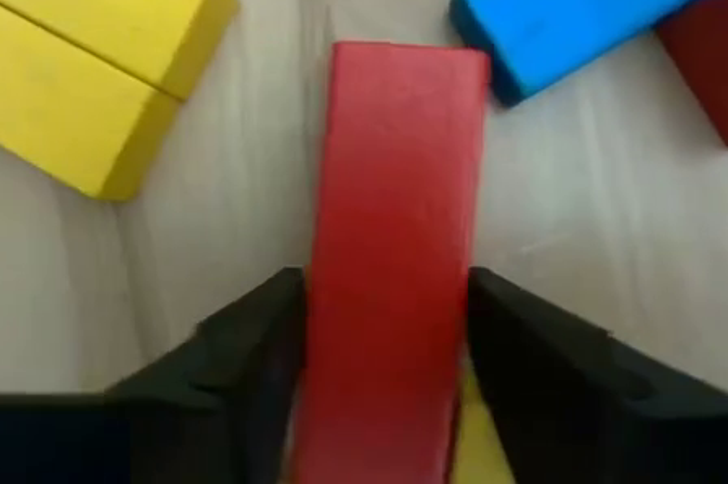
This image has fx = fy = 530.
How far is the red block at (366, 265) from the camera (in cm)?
8.8
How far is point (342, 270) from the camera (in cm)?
8.8
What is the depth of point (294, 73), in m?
0.108
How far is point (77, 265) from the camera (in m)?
0.114
